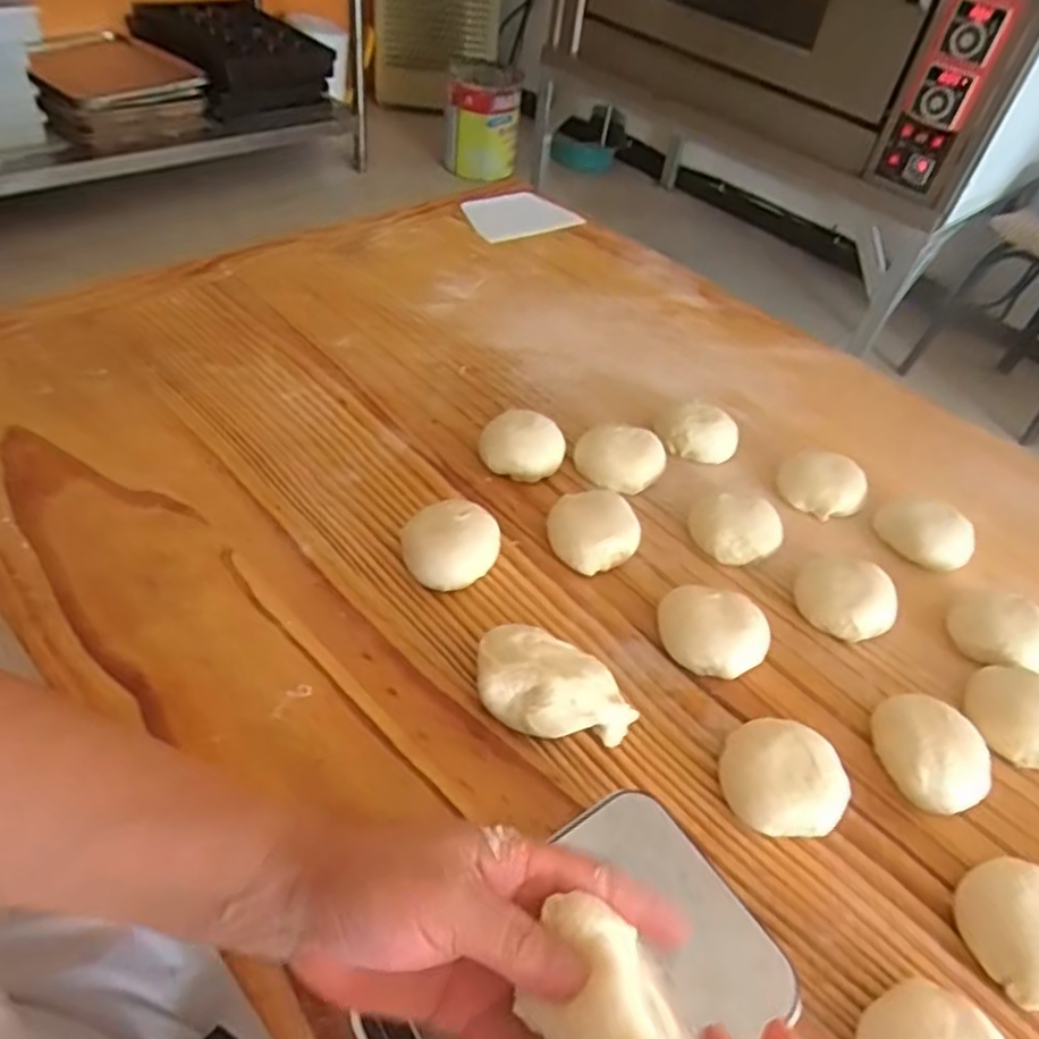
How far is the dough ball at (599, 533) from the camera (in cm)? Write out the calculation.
Endpoints: (546, 532), (641, 532)
Physical span ~ 7.0 cm
Span in pixels = 641 - 546 = 95 px
Focal length ~ 730 px
Depth = focal length * physical span / span in pixels = 730 * 7.0 / 95 = 53.8 cm
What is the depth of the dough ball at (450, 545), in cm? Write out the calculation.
Endpoints: (400, 545), (501, 545)
Physical span ~ 7.0 cm
Span in pixels = 501 - 400 = 101 px
Depth = focal length * physical span / span in pixels = 730 * 7.0 / 101 = 50.6 cm
